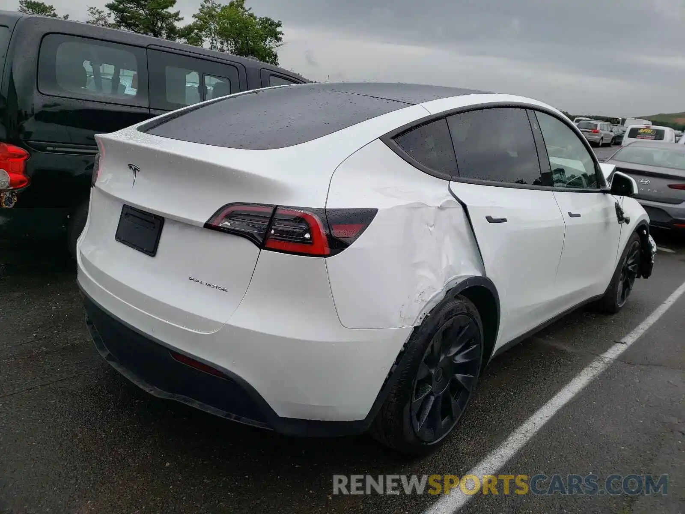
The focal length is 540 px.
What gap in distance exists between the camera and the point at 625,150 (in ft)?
29.3

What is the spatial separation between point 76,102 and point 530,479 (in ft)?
12.8

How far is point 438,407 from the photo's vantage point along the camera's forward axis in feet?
8.08

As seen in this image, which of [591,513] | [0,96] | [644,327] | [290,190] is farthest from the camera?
[644,327]

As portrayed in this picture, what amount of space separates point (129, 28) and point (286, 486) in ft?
189

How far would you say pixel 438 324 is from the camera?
7.24 ft

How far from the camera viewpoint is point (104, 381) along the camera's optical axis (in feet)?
9.52

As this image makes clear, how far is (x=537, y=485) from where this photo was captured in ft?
7.89

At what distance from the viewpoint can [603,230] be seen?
12.4 feet

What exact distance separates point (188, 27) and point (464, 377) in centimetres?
5031

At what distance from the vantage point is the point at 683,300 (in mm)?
5363

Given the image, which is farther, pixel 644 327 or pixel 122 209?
pixel 644 327

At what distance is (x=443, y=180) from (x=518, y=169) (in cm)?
80

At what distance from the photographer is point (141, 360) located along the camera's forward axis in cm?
215

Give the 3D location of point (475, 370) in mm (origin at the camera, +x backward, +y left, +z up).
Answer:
(-2660, -653, -560)

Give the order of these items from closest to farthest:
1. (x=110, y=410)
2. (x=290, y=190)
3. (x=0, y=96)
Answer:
(x=290, y=190), (x=110, y=410), (x=0, y=96)

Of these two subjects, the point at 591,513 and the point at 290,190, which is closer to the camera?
the point at 290,190

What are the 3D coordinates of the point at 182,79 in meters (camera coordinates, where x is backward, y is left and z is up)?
(-4.88, 1.45, 1.61)

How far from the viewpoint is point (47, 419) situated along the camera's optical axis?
2543mm

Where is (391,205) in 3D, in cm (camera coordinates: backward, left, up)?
(-204, -18, 19)

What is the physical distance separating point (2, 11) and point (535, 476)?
4.54 m

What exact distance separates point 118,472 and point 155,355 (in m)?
0.57

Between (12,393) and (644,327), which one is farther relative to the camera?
(644,327)
